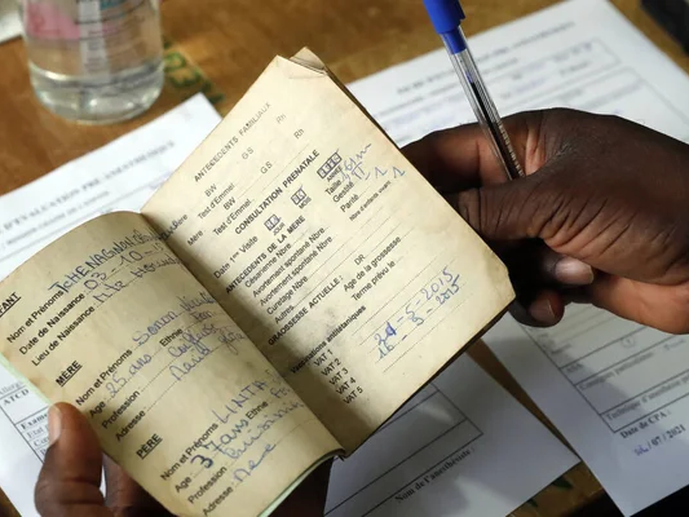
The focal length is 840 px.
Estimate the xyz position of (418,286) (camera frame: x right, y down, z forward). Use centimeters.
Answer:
(3, 1, 38)

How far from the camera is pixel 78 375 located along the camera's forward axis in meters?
0.36

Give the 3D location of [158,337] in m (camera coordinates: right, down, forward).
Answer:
(-0.08, 0.03, 0.36)

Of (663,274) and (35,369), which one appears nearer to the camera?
(35,369)

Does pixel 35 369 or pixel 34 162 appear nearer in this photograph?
pixel 35 369

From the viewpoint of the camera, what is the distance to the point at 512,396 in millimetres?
506

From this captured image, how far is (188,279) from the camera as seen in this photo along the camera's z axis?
393mm

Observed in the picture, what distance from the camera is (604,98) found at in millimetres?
646

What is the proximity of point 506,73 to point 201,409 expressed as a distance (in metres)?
0.41

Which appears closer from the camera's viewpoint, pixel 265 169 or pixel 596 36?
pixel 265 169

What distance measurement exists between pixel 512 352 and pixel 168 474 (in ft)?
0.83

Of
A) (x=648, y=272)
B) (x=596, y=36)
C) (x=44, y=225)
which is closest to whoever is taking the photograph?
(x=648, y=272)

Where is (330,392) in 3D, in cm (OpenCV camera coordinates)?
(-1, 6, 38)

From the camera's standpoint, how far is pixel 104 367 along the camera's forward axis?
1.18ft

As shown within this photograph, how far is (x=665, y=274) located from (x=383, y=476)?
0.19 meters

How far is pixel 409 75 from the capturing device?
2.16ft

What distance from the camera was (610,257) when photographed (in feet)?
1.43

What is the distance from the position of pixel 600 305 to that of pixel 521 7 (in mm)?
300

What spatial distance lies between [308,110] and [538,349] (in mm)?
234

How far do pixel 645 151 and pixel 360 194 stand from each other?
0.16m

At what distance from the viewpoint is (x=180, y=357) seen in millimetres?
360

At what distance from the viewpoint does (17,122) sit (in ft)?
2.00

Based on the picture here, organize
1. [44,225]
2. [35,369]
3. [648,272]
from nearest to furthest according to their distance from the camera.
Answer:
[35,369], [648,272], [44,225]
